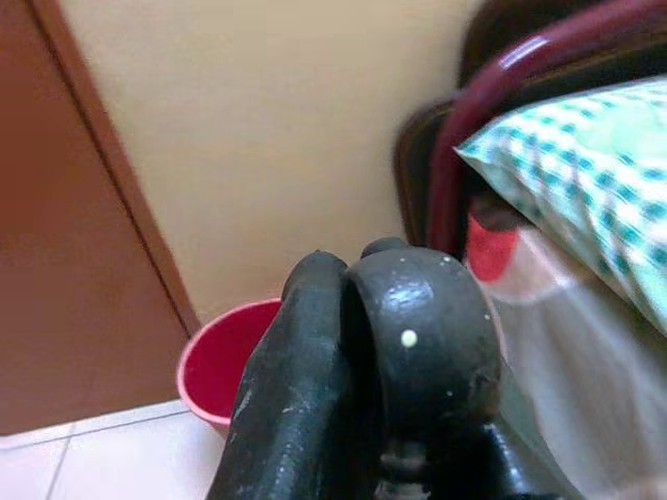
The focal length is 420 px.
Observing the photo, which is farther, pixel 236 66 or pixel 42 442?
pixel 42 442

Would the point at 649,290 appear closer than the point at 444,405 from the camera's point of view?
No

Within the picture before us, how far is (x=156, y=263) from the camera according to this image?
0.760 meters

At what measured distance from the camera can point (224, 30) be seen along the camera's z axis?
0.550 m

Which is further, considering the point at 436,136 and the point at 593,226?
the point at 436,136

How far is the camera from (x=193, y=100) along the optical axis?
60.0 cm

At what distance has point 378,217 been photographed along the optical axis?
2.474 ft

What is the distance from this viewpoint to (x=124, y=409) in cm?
99.0

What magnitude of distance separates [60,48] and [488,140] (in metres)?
0.555

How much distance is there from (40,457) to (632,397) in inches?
45.03

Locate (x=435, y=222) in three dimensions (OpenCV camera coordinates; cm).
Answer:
(15.2, -3.2, 64.3)

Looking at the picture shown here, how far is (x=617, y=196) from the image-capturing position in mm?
352

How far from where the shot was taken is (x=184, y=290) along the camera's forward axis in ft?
2.630

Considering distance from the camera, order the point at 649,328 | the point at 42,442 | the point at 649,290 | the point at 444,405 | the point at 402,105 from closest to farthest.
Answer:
the point at 444,405 < the point at 649,290 < the point at 649,328 < the point at 402,105 < the point at 42,442

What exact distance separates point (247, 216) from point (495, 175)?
0.407m

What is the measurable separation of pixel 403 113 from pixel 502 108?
0.519ft

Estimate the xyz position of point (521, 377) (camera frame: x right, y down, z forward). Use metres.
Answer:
(0.219, 0.158, 0.494)

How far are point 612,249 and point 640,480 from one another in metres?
0.190

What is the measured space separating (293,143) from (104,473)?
2.613 ft

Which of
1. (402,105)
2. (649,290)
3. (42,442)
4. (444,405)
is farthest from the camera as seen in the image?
(42,442)

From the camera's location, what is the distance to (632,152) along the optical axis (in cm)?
37.0

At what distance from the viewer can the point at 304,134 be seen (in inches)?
25.43

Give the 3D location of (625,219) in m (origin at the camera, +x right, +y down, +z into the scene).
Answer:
(0.235, -0.019, 0.340)
